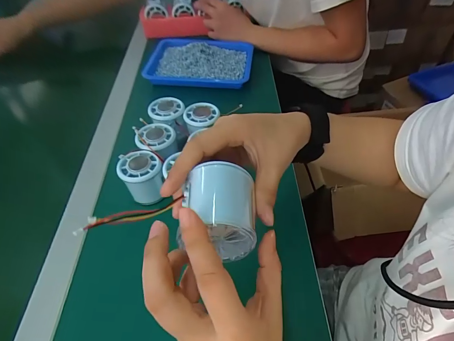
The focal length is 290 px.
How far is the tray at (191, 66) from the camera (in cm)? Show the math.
Edge pixels: (147, 62), (251, 68)
Real size ≈ 24.0 cm
Size in pixels = √((251 − 147)² + (68 − 62)²) = 104 px
Depth = focal length × real size ÷ size in pixels = 290 × 24.0 ÷ 104 = 66.9 cm
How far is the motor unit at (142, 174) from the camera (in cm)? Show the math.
Edge pixels: (141, 150), (141, 204)
Real size ≈ 7.7 cm
Size in pixels = 204 − 150 = 54 px
Depth = focal length × real size ÷ size in pixels = 290 × 7.7 ÷ 54 = 41.4 cm
